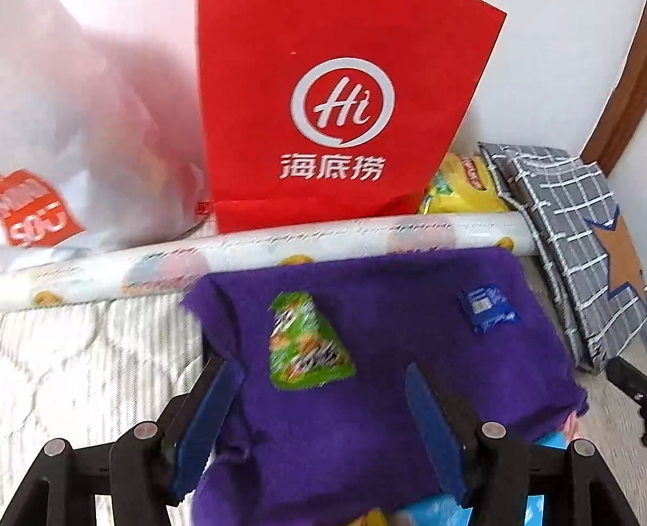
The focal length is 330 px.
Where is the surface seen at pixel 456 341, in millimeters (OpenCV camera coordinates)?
(129, 74, 297)

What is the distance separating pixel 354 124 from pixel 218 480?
0.283m

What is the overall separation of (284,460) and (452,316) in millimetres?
208

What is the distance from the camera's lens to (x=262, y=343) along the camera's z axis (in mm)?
270

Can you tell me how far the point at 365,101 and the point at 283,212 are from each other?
136mm

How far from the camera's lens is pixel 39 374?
0.699ft

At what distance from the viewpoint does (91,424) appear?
203 millimetres

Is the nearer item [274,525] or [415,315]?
[274,525]

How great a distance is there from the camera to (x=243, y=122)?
0.795ft

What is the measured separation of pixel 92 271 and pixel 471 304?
1.194 ft

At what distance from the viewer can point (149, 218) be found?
270 millimetres

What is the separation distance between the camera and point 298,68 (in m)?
0.213

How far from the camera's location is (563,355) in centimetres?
26.2

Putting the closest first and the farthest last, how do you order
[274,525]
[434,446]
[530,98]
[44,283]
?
1. [434,446]
2. [274,525]
3. [44,283]
4. [530,98]

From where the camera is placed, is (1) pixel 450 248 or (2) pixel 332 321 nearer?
(2) pixel 332 321

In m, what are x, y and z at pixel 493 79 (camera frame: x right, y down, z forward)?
(0.232, -0.255, 0.364)

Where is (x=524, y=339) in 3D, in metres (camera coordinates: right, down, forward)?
(0.212, 0.078, 0.299)

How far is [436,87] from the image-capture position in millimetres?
238

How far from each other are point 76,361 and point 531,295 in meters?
0.461

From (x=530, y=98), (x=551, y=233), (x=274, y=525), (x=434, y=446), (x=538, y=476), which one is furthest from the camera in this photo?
(x=530, y=98)

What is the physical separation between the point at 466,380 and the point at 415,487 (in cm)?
11.8

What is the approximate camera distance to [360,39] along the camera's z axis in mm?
200

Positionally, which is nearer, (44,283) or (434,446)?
(434,446)
